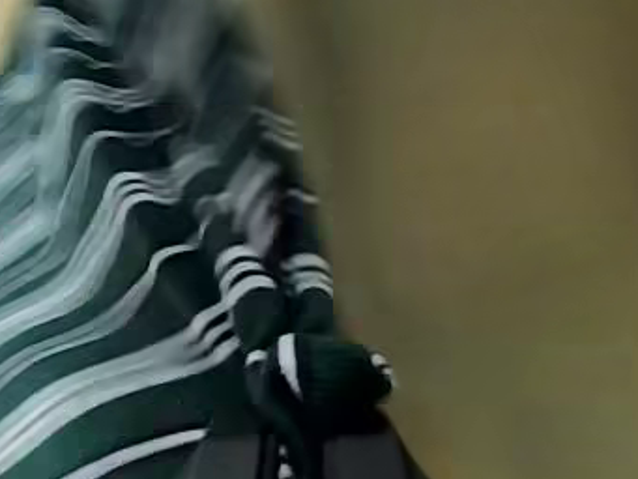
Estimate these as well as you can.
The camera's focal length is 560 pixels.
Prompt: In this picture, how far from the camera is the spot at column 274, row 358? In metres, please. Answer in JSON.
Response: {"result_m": 0.090}

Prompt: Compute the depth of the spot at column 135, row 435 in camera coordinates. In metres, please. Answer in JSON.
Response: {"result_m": 0.141}

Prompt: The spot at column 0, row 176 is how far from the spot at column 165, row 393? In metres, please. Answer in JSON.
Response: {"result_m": 0.142}

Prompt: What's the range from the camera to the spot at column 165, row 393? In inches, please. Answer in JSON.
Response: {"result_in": 5.6}

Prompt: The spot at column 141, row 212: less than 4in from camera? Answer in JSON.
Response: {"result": false}

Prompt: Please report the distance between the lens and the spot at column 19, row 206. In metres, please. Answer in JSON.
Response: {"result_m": 0.213}

